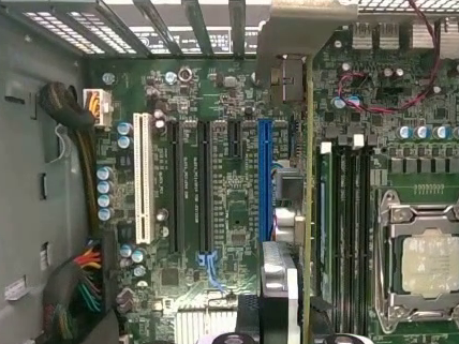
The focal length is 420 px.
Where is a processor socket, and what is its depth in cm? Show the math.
Pixel: (432, 263)
Edge pixels: (429, 205), (429, 319)
Size in pixels = 319 − 205 = 114 px
Real size ≈ 8.2 cm
Depth = focal length × real size / size in pixels = 420 × 8.2 / 114 = 30.2 cm
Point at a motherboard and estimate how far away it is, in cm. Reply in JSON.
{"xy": [215, 193], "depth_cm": 29.1}
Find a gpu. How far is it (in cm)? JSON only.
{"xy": [282, 289], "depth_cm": 12.5}
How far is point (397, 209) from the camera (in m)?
0.294
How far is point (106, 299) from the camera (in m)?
0.270
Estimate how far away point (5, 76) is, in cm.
19.3
